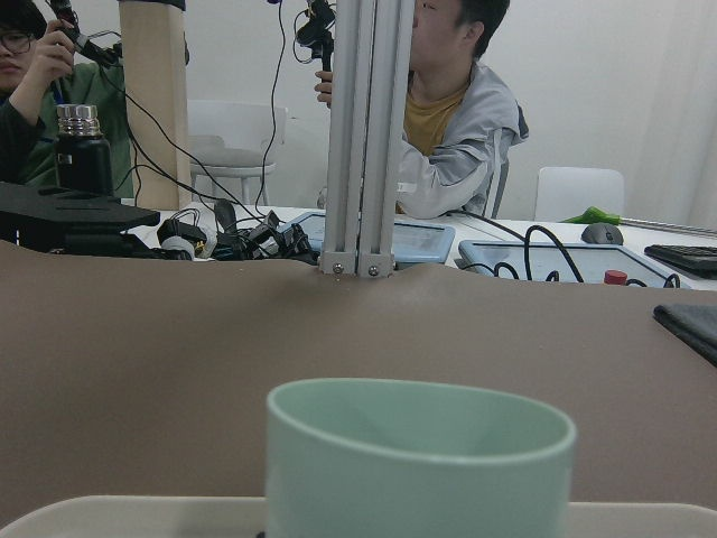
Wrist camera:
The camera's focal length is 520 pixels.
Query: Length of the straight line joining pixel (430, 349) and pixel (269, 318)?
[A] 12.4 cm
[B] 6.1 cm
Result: A
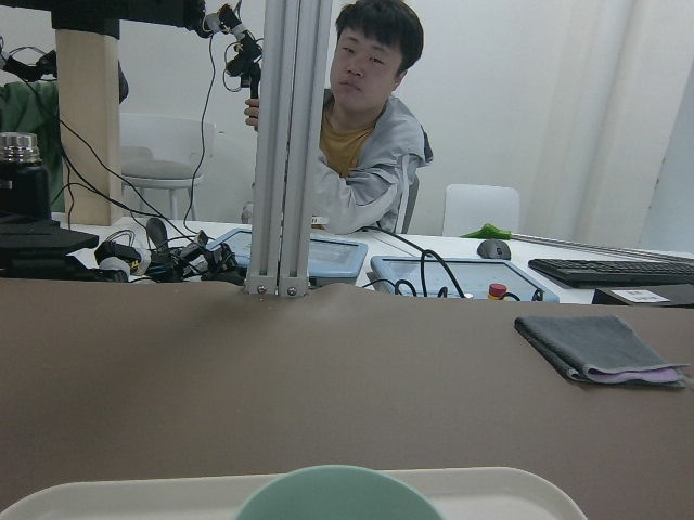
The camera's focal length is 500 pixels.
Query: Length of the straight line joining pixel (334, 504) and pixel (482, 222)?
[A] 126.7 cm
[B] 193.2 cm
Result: B
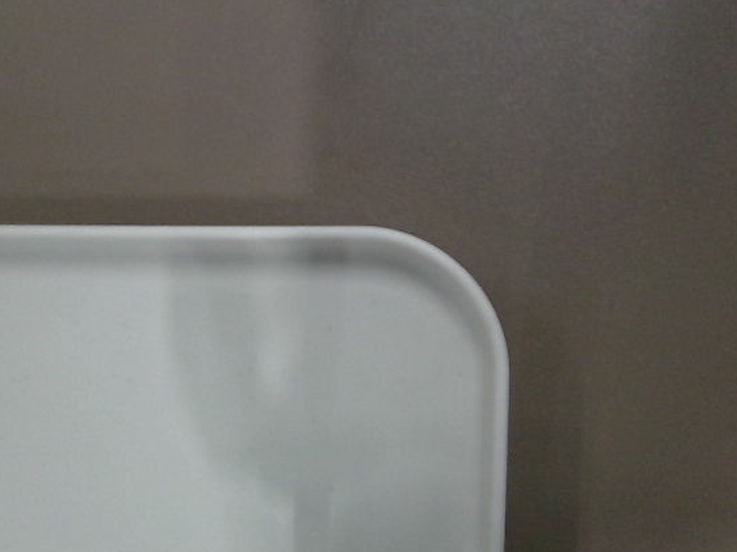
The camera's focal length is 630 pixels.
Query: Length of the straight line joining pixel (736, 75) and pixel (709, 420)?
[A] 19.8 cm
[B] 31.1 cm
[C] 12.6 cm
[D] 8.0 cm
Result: D
